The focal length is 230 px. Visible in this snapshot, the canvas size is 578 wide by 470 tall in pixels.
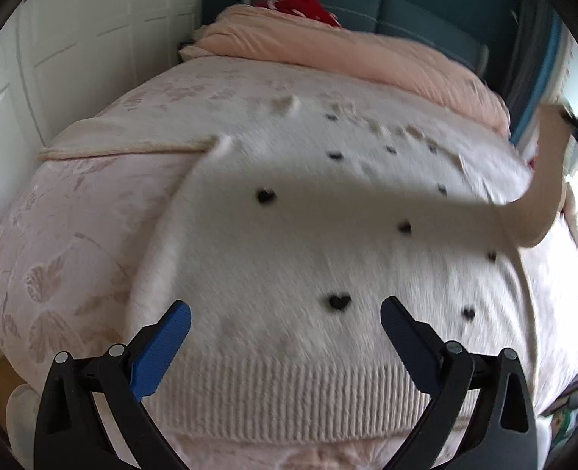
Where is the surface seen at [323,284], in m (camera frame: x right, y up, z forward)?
(0.028, -0.040, 0.181)

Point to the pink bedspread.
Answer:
[65,212]

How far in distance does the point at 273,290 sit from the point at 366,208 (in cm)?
13.8

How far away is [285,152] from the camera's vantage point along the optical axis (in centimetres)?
28.3

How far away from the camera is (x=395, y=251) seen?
212mm

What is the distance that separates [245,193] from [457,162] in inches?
16.98

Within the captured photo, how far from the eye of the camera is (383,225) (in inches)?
9.10

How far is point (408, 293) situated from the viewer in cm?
18.4

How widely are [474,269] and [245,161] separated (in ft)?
1.01

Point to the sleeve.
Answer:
(542, 174)

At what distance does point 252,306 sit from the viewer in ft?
0.53

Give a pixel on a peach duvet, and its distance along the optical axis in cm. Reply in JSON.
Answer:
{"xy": [342, 57], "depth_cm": 65.1}

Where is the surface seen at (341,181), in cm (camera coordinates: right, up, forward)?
(6.2, 6.3, 26.4)

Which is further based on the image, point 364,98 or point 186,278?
point 364,98

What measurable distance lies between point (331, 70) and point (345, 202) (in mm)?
724

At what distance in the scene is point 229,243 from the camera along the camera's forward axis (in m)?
0.19

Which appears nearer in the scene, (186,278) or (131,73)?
(186,278)

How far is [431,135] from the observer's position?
18.36 inches

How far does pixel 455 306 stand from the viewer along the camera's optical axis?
0.591 ft

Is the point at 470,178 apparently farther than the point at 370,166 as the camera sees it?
Yes
